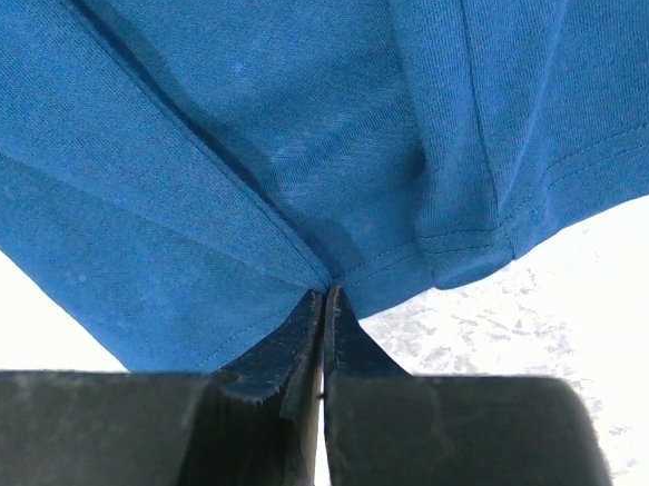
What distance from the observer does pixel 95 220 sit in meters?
0.151

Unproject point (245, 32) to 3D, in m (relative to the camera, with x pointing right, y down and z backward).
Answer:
(-0.021, -0.057, -0.120)

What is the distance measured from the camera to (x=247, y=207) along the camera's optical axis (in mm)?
137

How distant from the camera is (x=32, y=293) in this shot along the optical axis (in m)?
0.171

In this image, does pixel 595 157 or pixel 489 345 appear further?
pixel 489 345

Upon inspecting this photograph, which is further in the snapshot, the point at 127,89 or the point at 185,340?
the point at 185,340

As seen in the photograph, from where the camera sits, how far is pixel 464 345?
0.188m

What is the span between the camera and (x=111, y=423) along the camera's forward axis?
0.106 feet

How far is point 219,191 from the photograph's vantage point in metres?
0.135

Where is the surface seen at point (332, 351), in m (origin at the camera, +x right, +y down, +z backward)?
(0.002, 0.022, -0.089)

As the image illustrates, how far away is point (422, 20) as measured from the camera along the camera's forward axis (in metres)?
0.100

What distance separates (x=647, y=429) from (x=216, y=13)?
27.6cm

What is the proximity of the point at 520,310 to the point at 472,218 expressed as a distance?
0.220 ft

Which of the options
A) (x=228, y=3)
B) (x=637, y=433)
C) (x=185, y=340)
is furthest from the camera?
(x=637, y=433)

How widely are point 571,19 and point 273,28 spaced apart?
81mm

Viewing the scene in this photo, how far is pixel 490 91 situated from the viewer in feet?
0.367

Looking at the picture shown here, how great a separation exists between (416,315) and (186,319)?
91 millimetres

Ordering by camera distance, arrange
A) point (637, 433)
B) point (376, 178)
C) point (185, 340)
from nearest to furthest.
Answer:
point (376, 178)
point (185, 340)
point (637, 433)

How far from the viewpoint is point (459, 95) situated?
109 millimetres

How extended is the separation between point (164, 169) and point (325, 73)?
5.5 centimetres

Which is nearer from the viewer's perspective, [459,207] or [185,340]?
[459,207]

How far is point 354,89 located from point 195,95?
4.6 cm

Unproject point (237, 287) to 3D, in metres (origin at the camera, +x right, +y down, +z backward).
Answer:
(-0.032, 0.016, -0.162)
